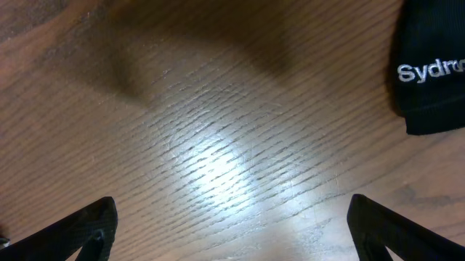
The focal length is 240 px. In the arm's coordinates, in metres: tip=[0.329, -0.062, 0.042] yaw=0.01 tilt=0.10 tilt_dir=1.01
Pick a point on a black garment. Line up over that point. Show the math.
Black garment: at (429, 53)
Where the gripper would land: (226, 156)
Offset right in the picture ≈ 0.101 m
Offset up in the picture ≈ 0.062 m
Picture right, in the arm's axes = (cos(yaw), sin(yaw)) = (cos(0.01), sin(0.01)) = (1.000, 0.010)
Picture up, in the arm's axes = (-sin(yaw), cos(yaw)) = (-0.010, 1.000)
Move = offset right · picture right + offset up · picture up = 0.101 · (1.000, 0.010) + 0.062 · (-0.010, 1.000) = (0.100, 0.063) m
New position = tip + move = (0.329, -0.062) + (0.100, 0.063) = (0.429, 0.001) m
Length of the move = √(0.100² + 0.063²) = 0.118 m
Lined up before the move (within 0.02 m)? 0.118 ≥ 0.02, so no
